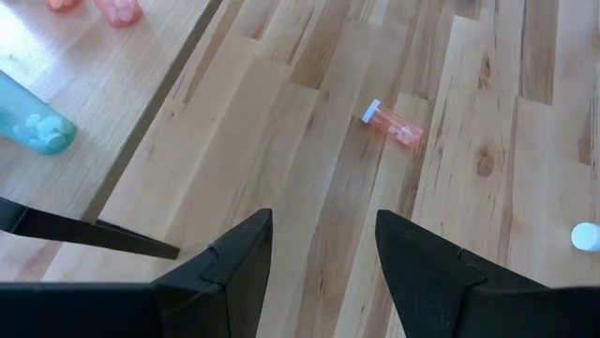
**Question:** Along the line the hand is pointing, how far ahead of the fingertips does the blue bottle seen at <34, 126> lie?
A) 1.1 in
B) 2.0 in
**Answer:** B

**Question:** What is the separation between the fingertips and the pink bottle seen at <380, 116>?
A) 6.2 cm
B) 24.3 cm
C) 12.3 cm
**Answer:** B

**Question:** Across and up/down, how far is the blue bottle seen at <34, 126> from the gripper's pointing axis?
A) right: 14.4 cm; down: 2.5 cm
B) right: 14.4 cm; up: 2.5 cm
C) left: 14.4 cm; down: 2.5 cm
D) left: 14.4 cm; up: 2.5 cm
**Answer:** D

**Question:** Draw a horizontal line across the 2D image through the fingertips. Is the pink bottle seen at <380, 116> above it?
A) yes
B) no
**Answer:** A

